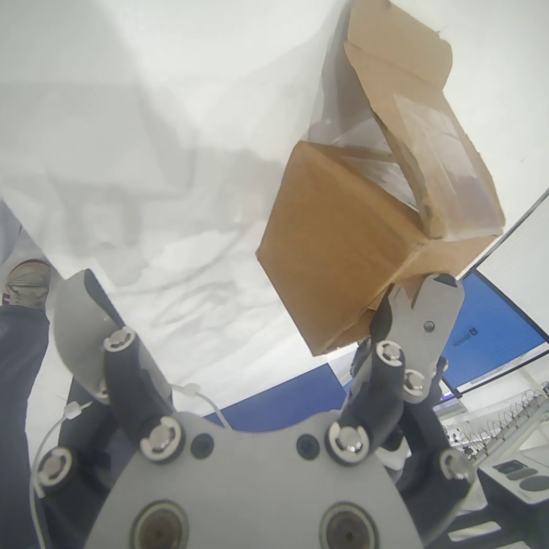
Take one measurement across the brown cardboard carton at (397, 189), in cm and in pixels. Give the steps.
Physical size ≈ 16.6 cm
Edge pixels: (331, 349), (451, 61)
Size in pixels = √((451 - 331)² + (349 - 61)²) = 312 px
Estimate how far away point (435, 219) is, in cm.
8.0
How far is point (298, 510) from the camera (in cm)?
5.0
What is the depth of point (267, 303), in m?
0.24
